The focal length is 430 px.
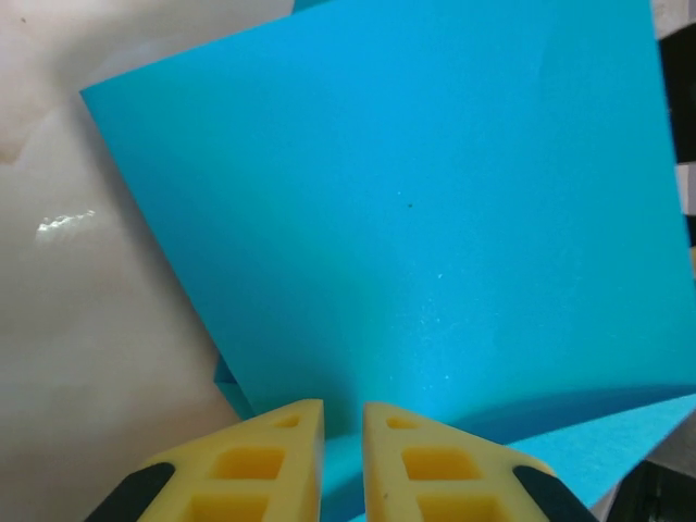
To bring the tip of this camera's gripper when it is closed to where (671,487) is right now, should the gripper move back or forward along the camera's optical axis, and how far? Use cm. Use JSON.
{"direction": "forward", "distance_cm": 24.2}

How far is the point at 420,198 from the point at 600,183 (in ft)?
0.135

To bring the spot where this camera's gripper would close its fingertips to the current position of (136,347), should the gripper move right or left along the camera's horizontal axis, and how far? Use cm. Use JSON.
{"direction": "left", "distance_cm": 3.9}

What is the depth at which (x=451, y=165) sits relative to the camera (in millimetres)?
87

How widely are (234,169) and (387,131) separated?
30mm

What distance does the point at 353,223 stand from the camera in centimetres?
8.6

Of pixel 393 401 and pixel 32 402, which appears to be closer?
pixel 32 402

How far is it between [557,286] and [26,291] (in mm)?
104

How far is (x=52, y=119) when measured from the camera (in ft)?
0.226

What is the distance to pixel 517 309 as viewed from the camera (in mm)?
97

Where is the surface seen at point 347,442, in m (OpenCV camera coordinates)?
(0.001, 0.041, 0.098)

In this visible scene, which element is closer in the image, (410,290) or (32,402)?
(32,402)

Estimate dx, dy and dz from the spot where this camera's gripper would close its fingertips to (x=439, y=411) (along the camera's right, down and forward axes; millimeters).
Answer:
(22, 0, 6)

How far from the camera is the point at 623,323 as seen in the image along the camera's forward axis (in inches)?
3.95

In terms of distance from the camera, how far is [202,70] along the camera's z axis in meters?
0.074

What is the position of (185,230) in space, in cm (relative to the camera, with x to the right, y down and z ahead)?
(-2.9, -0.7, 8.0)

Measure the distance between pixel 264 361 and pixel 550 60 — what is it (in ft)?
0.277

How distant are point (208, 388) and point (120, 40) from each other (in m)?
0.069

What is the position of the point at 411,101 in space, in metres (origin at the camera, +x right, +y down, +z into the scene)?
(0.014, -0.032, 0.082)

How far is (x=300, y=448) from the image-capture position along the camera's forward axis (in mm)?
69

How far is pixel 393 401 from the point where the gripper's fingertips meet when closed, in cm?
1.2

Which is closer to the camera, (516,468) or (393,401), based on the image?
(516,468)

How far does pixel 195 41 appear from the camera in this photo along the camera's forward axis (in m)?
0.084

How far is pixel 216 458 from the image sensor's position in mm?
67

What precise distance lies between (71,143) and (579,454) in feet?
0.427
